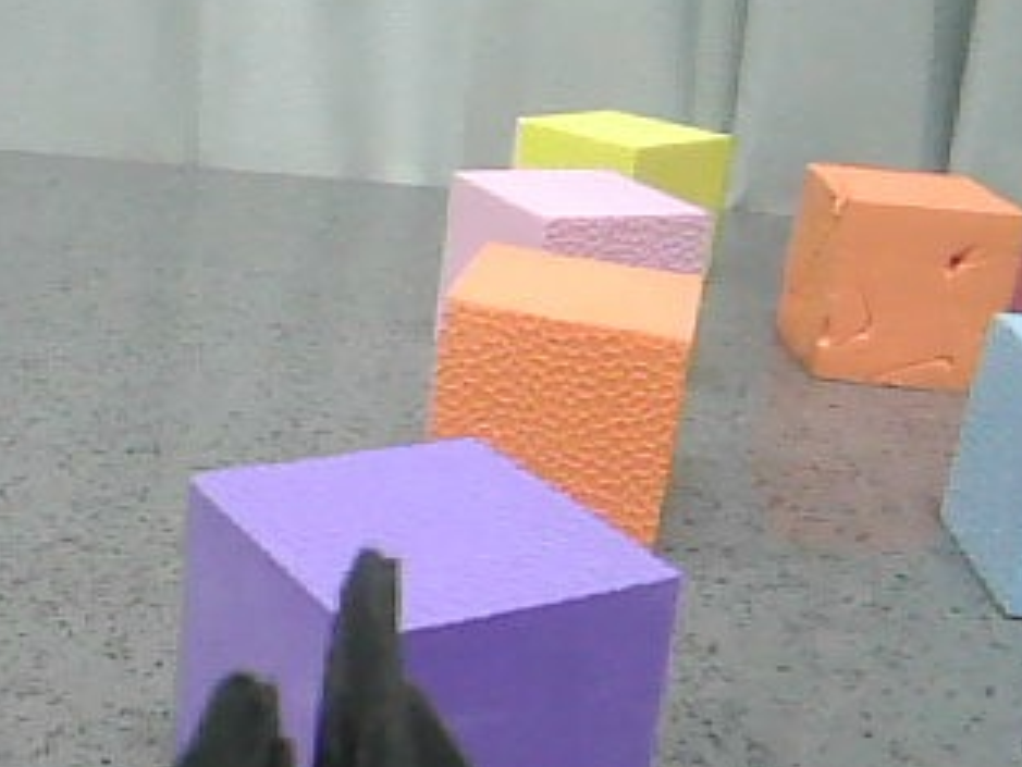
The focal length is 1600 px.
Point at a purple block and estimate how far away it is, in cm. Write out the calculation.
Location: (540, 615)
Endpoints: (187, 531), (657, 720)
Apparent span = sqrt((657 - 187)**2 + (720 - 531)**2) = 507 px
Real span ~ 8.3 cm
Distance = focal length * real span / apparent span = 1600 * 8.3 / 507 = 26.2 cm
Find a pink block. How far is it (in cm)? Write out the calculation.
Location: (612, 217)
Endpoints: (446, 246), (691, 203)
Apparent span = sqrt((691 - 446)**2 + (246 - 203)**2) = 249 px
Real span ~ 7.9 cm
Distance = focal length * real span / apparent span = 1600 * 7.9 / 249 = 50.8 cm
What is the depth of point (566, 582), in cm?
24.7
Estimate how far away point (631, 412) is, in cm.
38.0
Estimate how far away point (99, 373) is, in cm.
49.2
